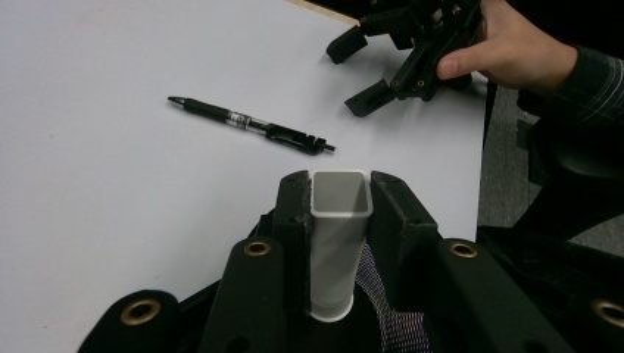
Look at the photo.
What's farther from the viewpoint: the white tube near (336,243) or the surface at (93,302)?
The surface at (93,302)

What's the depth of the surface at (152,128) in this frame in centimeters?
26.0 cm

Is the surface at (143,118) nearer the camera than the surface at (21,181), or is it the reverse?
The surface at (21,181)

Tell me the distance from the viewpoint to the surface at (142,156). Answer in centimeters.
24.4 cm

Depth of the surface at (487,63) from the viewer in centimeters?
26.5 cm

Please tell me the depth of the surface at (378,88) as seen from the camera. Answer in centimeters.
27.8 cm

